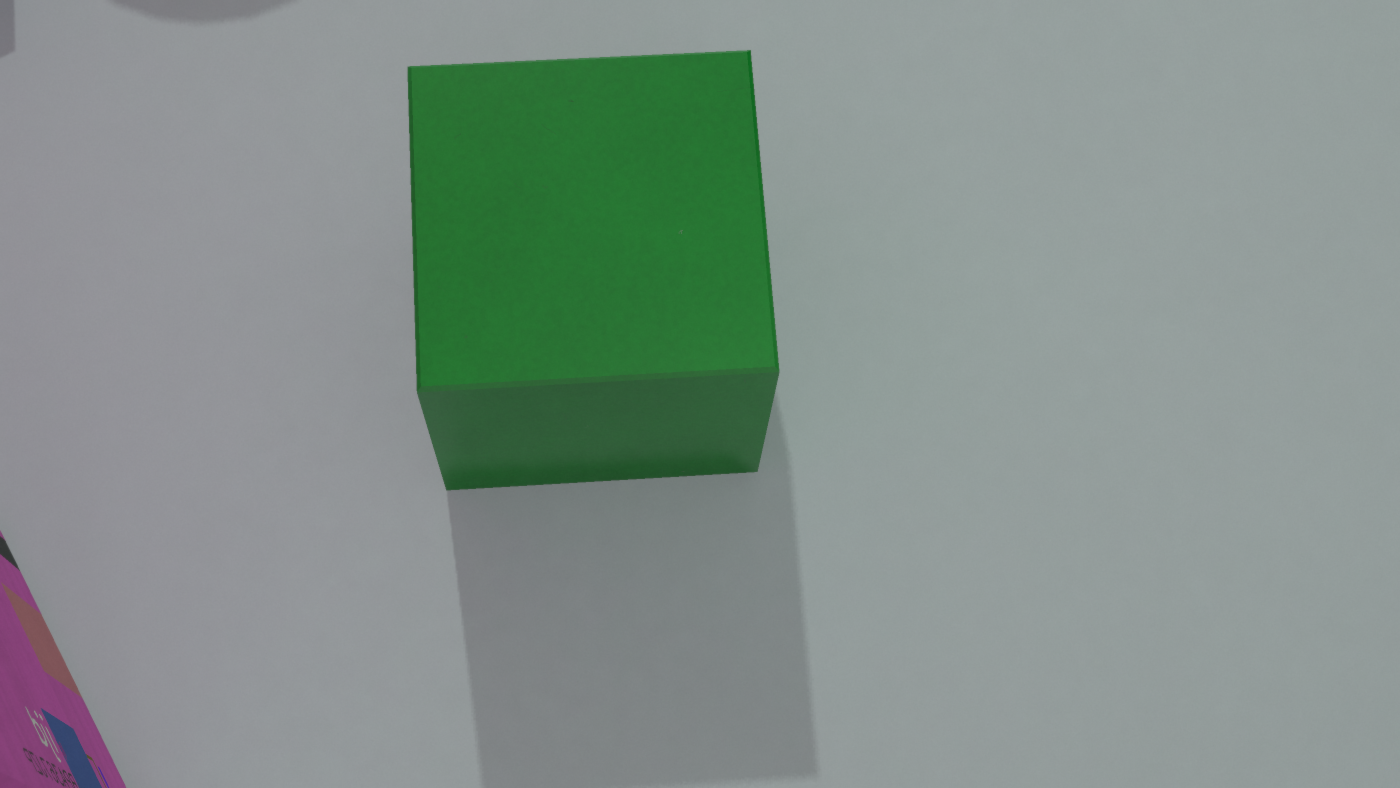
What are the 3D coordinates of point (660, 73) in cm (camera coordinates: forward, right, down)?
(24.2, -0.5, -3.8)

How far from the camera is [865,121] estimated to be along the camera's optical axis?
287mm

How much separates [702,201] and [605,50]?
0.197 ft

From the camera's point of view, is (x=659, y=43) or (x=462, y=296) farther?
(x=659, y=43)

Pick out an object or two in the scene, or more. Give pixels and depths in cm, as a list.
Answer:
- block (590, 268): 23.4 cm

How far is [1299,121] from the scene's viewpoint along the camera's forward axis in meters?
0.289

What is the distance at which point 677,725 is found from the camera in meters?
0.259

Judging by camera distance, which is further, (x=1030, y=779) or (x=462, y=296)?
(x=1030, y=779)

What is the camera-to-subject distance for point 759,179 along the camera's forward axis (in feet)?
0.782

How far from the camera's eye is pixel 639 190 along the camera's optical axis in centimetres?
23.7

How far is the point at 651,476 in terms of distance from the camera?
268 mm

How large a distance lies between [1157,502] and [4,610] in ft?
0.480

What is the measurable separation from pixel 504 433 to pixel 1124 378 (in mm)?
87

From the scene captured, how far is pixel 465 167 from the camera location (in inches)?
9.35

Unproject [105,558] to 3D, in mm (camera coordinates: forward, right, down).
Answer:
(263, -77, 21)

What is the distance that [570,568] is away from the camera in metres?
0.265

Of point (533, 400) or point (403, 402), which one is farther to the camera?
point (403, 402)
